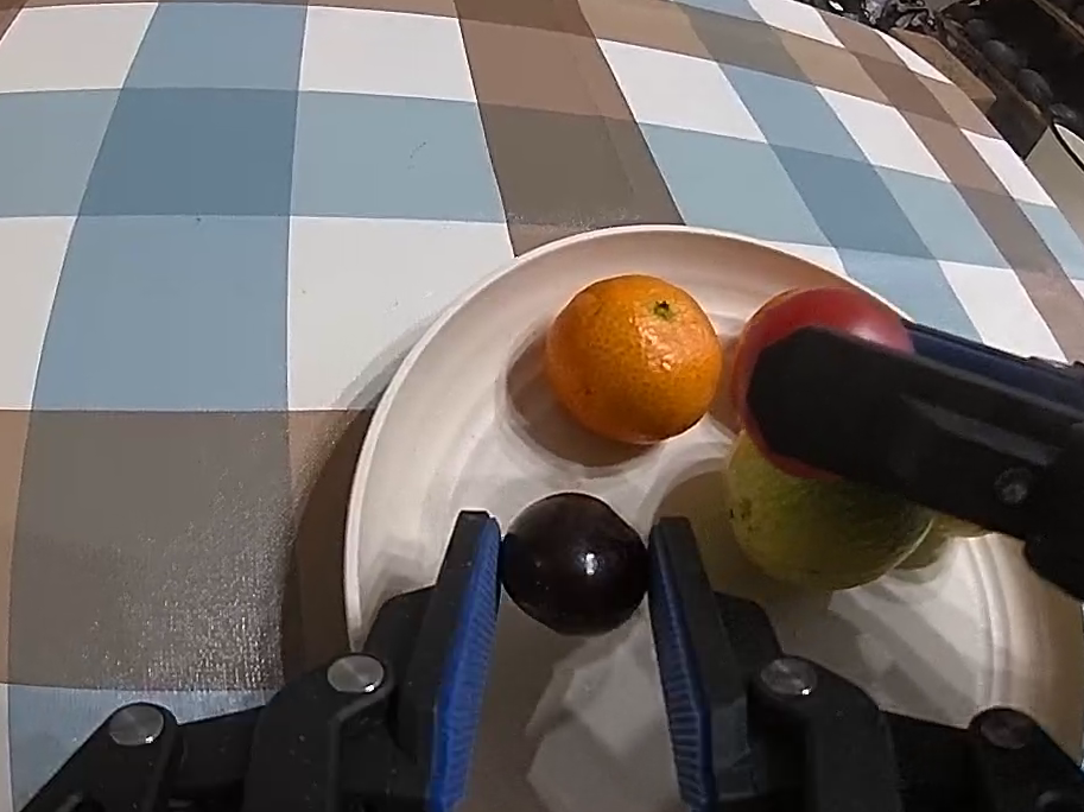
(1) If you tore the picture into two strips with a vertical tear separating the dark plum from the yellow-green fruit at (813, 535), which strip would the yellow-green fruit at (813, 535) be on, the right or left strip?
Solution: Right
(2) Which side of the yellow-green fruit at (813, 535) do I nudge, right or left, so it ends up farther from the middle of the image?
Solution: Left
